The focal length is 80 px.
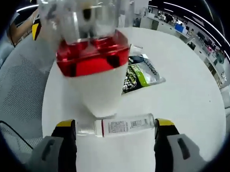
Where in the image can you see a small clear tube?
(119, 126)

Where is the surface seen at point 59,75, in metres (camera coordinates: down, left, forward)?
(-0.031, 0.160, 0.186)

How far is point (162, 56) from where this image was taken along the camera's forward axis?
0.26m

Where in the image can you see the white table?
[190,92]

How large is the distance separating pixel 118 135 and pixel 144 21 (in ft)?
12.63

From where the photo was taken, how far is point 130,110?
14.1cm

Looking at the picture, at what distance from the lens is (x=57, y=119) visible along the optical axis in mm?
120

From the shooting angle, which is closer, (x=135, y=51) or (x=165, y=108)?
(x=165, y=108)

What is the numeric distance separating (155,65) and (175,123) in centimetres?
17.8

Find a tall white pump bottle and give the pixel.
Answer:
(95, 66)

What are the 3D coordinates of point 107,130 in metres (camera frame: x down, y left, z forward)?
(0.062, 0.010, 0.096)

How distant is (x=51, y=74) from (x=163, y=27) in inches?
118.27

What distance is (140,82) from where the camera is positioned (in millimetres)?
174

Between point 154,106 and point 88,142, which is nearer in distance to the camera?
point 88,142

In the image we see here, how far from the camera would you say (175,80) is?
0.19 metres

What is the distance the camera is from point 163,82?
0.18 meters

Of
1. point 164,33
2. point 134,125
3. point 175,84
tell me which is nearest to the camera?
point 134,125

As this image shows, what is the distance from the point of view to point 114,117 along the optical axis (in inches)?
5.27

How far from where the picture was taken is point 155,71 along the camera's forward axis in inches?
7.88

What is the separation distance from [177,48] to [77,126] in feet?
2.02
